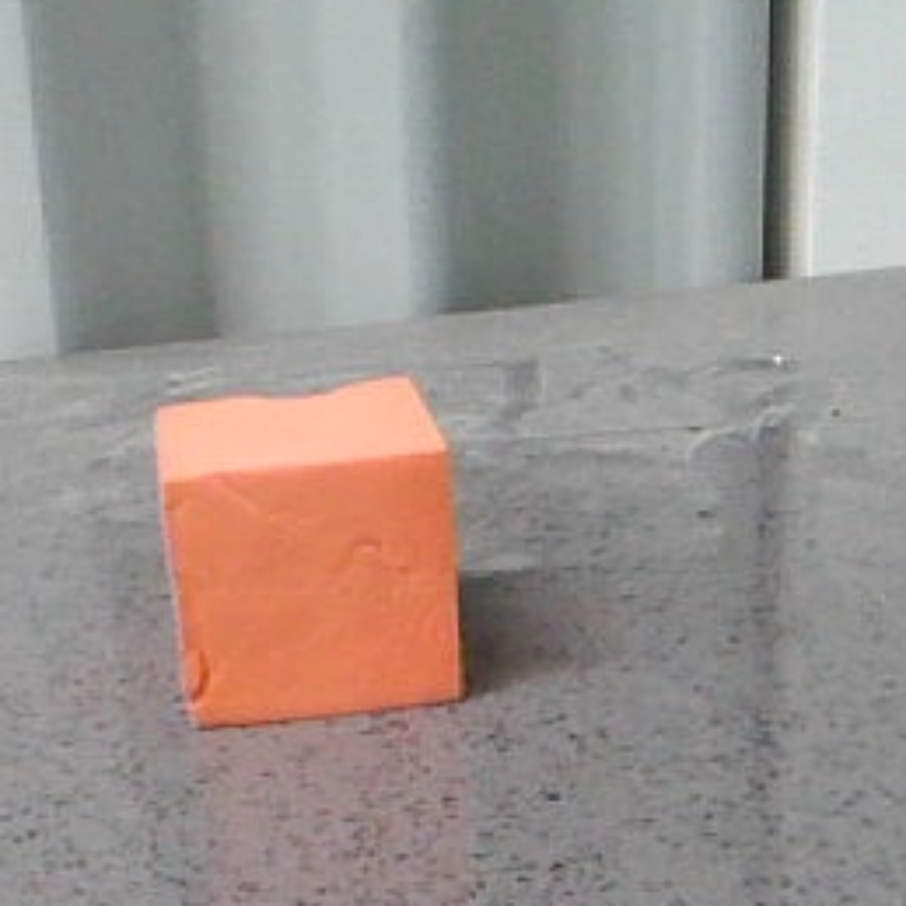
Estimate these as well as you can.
the orange cube near (306, 505) width = 6.0 cm
camera-to-orange cube near (306, 505) distance = 35.2 cm
